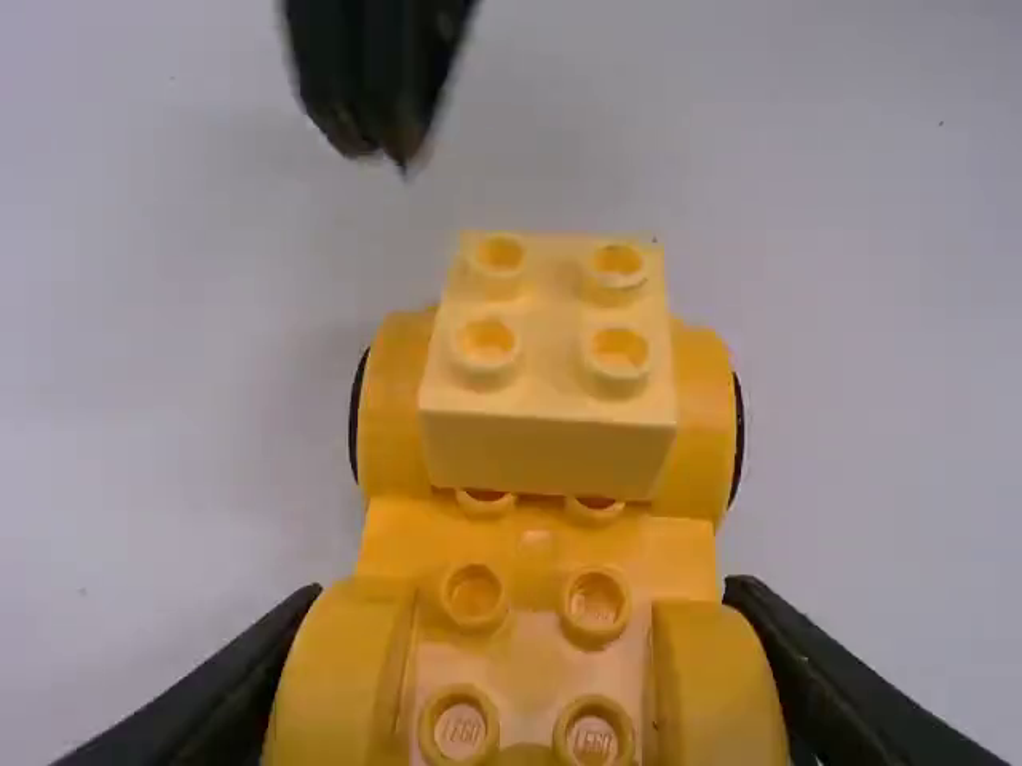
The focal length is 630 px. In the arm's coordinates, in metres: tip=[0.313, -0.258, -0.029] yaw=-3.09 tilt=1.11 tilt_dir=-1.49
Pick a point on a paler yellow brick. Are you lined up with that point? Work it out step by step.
Paler yellow brick: at (546, 375)
Spot straight below the gripper: (527, 615)
Offset right in the image ≈ 0.004 m
Offset up in the image ≈ 0.019 m
Image right, in the arm's axes = (cos(yaw), sin(yaw)) = (cos(-3.09), sin(-3.09)) = (-0.999, -0.052)
Image up, in the arm's axes = (-sin(yaw), cos(yaw)) = (0.052, -0.999)
Move = offset right × image right + offset up × image up = 0.004 × (-0.999, -0.052) + 0.019 × (0.052, -0.999) = (-0.003, -0.019) m
Target = tip + move = (0.313, -0.258) + (-0.003, -0.019) = (0.310, -0.277) m
Distance to move = √((-0.003)² + (-0.019)²) = 0.019 m
Lined up (within 0.02 m)? 0.019 < 0.02, so yes
